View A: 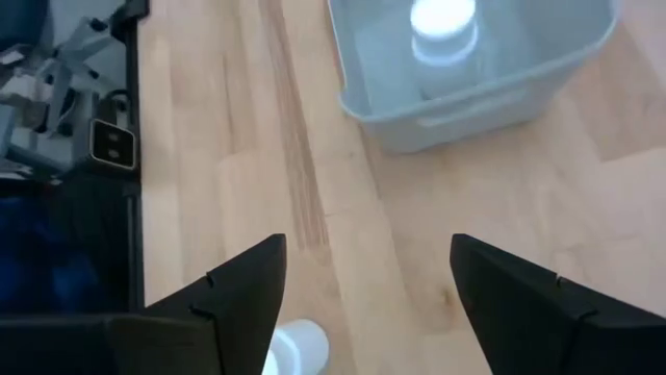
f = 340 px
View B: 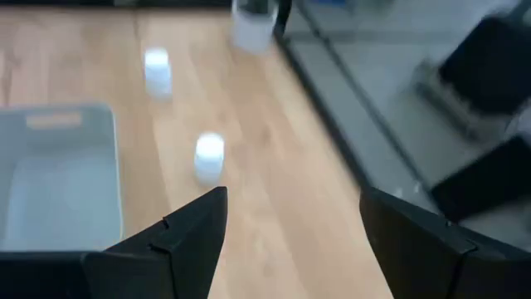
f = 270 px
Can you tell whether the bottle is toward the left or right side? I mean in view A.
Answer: right
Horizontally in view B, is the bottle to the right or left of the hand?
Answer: left
